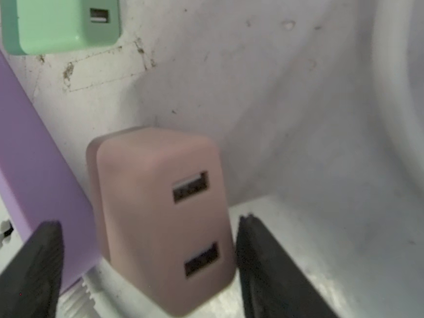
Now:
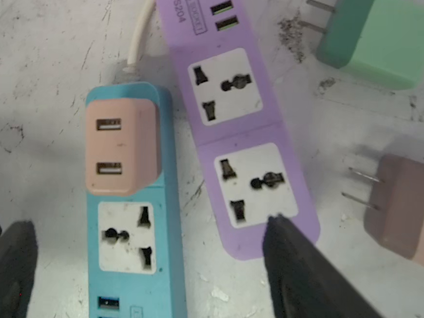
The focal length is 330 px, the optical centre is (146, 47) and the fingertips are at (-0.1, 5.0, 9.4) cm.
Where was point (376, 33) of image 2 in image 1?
[29, 4]
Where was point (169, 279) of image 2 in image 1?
out of view
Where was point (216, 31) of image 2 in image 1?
out of view
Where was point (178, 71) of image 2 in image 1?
out of view
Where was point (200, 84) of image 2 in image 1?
out of view
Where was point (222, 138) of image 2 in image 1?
out of view
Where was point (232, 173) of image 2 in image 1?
out of view
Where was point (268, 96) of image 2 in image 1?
out of view
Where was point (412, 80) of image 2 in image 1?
[77, 37]
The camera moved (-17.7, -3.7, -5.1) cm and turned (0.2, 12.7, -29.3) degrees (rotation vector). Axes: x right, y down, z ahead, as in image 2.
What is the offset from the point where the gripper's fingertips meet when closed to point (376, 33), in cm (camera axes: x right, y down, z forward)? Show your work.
In image 1: (29, 4)
Lens distortion: small
Without the rotation = (29, 4) rotated by (-0.2, -12.7, 29.3) degrees = (-17, -76)
Disparity in x = -17 - 376 = -393 px
Pixels from centre = -17 - 146 = -163 px
Depth = (focal length * move right - pixels from centre * move ahead) / disparity = (330 * (-17.7) - (-163) * (-5.1)) / (-393) = (-5841 - 831.3) / (-393) = -6672.3 / (-393) = 17.0 cm
Right of the camera = (x - centre x) * depth / focal length = (376 - 146) * 17.0 / 330 = 11.8 cm
Down from the camera = (y - centre y) * depth / focal length = (33 - 47) * 17.0 / 330 = -0.7 cm
Offset = (right, down, depth) - fingertips = (11.8, -0.7, 17.0) - (-0.1, 5.0, 9.4) = (11.9, -5.7, 7.6) cm
Would the fingertips close on that exact spot? no
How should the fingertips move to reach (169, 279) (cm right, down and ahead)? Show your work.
In image 1: out of view, so can't triangulate
Depth by eye ~ 17.4 cm
Right of the camera ~ 1.2 cm
Down from the camera ~ 11.4 cm
Offset = (right, down, depth) - fingertips = (1.2, 11.4, 17.4) - (-0.1, 5.0, 9.4) = (1.3, 6.4, 8.0) cm
Would the fingertips close on that exact spot? no
